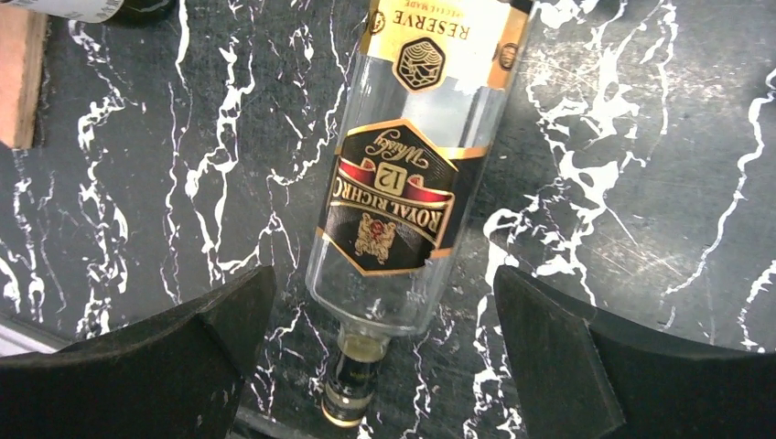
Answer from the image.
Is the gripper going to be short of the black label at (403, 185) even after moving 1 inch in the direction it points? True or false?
true
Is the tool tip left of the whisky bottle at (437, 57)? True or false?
true
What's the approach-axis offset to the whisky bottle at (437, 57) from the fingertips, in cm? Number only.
6.2
